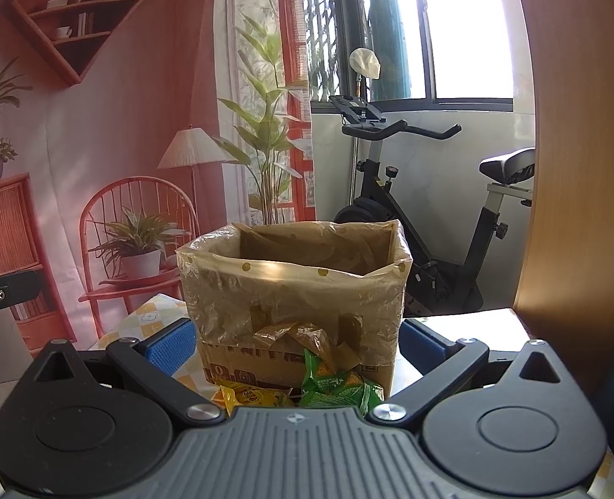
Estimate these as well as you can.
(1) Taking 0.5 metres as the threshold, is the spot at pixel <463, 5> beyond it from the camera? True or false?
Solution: true
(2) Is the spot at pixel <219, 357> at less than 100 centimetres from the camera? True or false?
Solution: true
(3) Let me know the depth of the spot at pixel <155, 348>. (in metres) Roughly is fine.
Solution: Depth: 0.09 metres.
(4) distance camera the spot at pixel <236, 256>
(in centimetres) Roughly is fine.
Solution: Depth: 56 centimetres.
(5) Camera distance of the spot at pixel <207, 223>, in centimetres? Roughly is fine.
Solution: Approximately 104 centimetres.
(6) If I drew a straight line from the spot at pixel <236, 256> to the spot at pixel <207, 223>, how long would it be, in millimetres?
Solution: Just about 539 millimetres.
